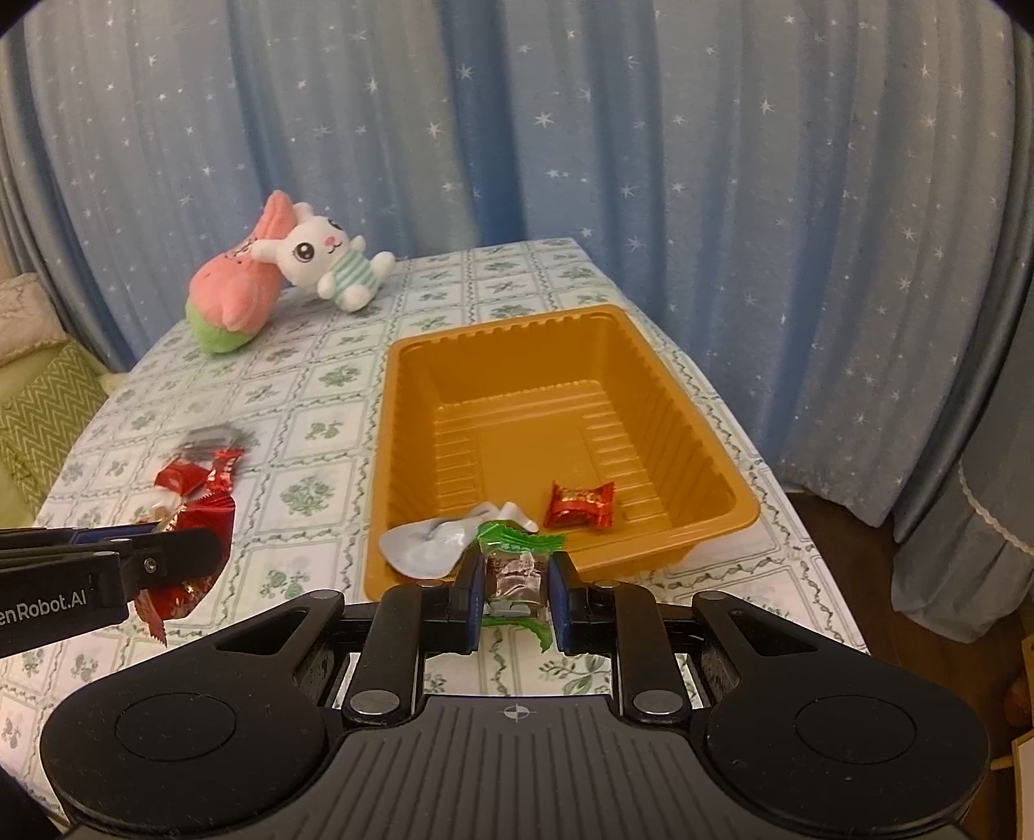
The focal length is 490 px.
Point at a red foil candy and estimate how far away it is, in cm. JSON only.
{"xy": [569, 508], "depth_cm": 31.8}
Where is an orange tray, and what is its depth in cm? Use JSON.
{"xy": [501, 409], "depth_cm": 43.5}
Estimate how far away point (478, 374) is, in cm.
43.9
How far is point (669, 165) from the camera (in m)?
0.71
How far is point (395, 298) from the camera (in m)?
0.66
